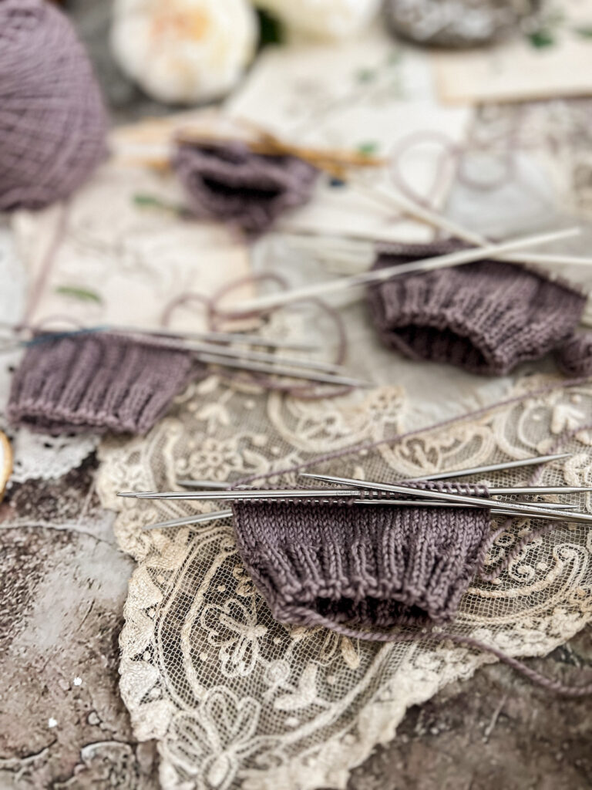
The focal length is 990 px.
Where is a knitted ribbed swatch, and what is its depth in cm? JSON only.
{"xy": [361, 559], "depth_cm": 36.3}
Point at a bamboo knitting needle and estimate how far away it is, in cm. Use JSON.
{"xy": [396, 272], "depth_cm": 43.8}
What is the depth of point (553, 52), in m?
0.539
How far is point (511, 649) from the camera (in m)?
0.356
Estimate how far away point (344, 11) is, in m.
0.542
